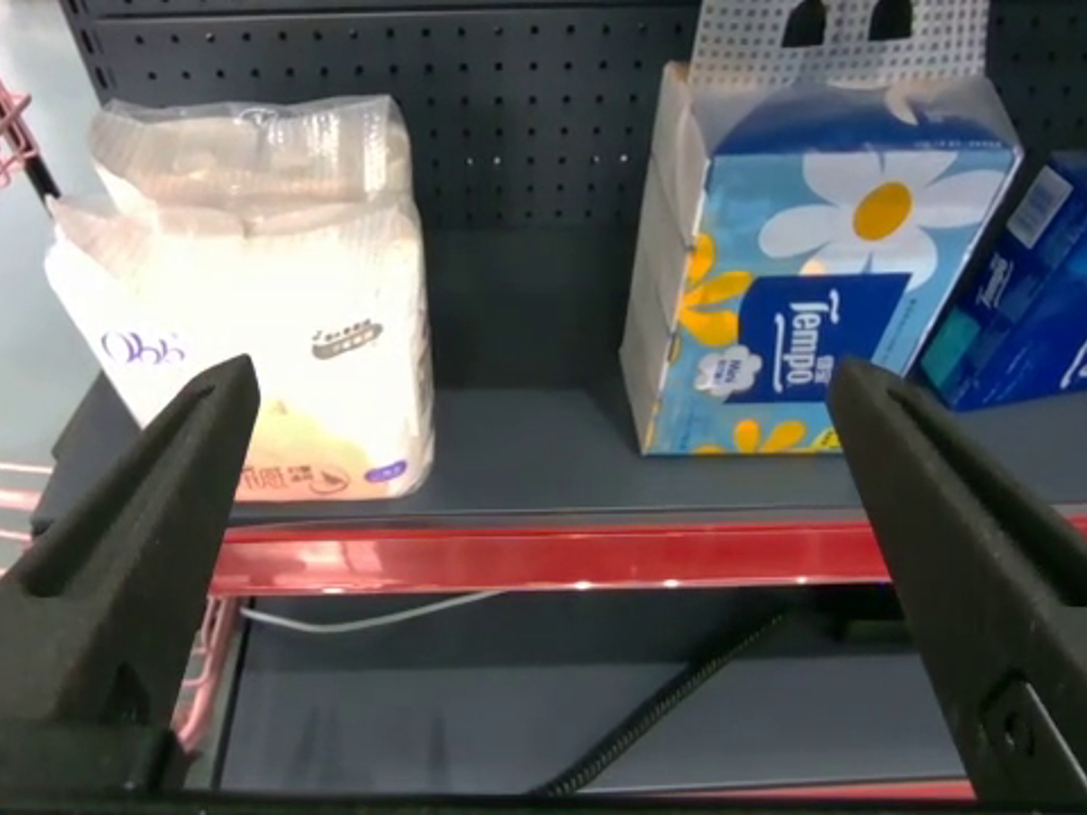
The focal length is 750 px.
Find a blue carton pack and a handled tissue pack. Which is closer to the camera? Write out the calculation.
Blue carton pack: at (1085, 297), depth ≈ 40.9 cm
Handled tissue pack: at (245, 252), depth ≈ 33.5 cm
Compare the depths: 33.5 < 40.9
Answer: handled tissue pack
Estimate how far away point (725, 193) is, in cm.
31.6
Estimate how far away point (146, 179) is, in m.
0.377
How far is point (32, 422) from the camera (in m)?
1.102
